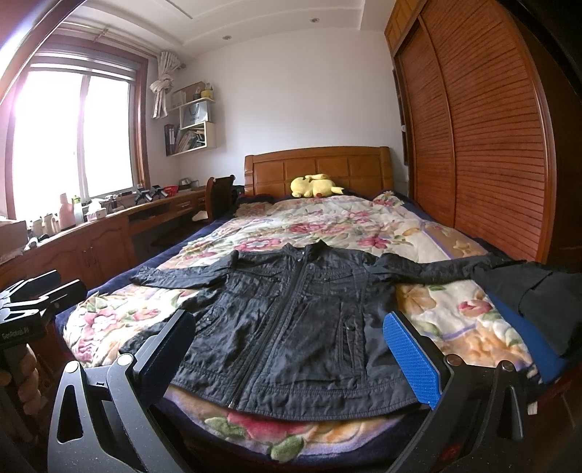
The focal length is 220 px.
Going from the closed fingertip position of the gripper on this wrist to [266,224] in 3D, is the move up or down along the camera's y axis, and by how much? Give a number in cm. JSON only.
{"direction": "up", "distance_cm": 18.7}

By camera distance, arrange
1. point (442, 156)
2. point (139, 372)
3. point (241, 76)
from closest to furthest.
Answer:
point (139, 372)
point (442, 156)
point (241, 76)

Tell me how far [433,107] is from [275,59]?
1.70 metres

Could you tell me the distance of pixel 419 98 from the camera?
110.2cm

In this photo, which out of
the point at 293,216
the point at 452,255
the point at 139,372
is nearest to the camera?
the point at 139,372

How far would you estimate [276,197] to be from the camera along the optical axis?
206.7 cm

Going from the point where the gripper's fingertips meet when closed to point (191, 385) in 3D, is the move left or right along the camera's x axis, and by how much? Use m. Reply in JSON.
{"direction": "left", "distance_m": 0.151}

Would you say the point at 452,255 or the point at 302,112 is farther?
the point at 302,112

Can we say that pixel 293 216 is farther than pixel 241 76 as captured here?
No

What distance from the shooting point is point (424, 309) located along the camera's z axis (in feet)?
1.42

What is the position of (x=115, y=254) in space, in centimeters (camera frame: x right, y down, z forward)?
(-110.4, 3.8, 109.5)

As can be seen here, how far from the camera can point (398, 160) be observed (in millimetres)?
1861

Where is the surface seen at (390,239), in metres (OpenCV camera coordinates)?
(0.416, -0.035, 0.866)

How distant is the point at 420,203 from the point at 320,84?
146.6cm

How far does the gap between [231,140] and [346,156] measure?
117.9 centimetres

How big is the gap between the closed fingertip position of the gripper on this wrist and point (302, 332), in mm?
293

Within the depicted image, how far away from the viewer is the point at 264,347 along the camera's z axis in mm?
371

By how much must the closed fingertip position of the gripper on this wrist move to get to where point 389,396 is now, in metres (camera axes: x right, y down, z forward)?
(0.127, 0.154, 0.091)

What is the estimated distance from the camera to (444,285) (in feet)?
1.61

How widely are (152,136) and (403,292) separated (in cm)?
243.9

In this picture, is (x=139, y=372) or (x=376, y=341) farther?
(x=376, y=341)

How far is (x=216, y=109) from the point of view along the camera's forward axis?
198.5 cm

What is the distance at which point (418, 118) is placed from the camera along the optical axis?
1215 millimetres

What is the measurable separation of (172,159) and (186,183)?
1.075 feet

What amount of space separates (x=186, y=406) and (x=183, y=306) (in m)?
0.28

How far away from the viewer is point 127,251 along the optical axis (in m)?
1.20

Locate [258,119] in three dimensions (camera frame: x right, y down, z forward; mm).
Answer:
(-314, -1301, 1971)
